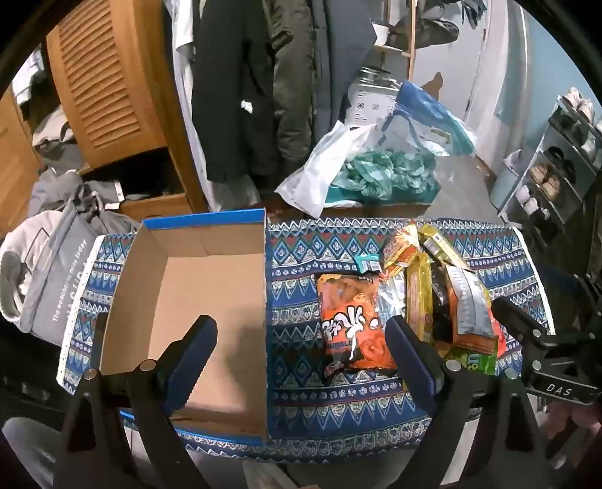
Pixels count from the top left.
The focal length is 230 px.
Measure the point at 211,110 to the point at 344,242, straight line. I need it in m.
About 0.438 metres, straight-line.
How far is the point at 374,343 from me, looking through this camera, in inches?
That's 10.6 inches.
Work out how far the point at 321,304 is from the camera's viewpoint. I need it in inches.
Close to 12.9 inches.
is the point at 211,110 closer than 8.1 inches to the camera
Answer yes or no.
No
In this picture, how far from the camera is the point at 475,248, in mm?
423 millimetres.
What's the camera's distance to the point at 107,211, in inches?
I'd estimate 27.8 inches.
